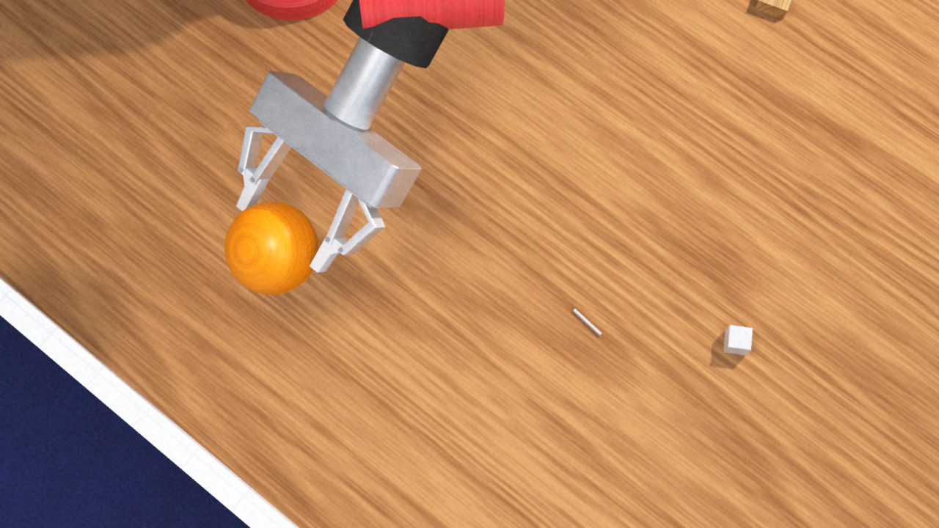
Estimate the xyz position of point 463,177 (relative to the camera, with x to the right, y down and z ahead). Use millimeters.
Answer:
(-6, -92, 1269)

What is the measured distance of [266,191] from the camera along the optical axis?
126.2 centimetres

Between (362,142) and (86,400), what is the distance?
3.412 ft

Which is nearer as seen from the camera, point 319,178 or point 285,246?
point 285,246

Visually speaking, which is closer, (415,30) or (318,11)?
(415,30)

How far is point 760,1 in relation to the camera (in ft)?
4.320

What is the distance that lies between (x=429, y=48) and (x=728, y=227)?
1.504ft

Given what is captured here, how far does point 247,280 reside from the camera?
3.250 feet

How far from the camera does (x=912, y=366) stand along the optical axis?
1.209 m

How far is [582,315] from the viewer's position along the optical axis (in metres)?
1.219

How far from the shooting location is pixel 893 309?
4.026 ft

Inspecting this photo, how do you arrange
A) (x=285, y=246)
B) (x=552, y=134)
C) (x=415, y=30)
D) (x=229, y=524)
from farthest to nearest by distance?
(x=229, y=524) > (x=552, y=134) > (x=285, y=246) > (x=415, y=30)

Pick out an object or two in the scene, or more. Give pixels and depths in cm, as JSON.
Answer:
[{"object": "block", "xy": [738, 339], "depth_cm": 119.2}]

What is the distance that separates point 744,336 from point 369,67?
0.490 meters

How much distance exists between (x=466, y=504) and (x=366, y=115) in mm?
416

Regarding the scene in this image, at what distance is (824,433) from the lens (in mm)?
1187

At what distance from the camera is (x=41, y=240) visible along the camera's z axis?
1.244 meters

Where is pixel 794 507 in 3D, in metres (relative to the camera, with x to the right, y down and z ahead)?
(0.317, 0.237, 1.164)
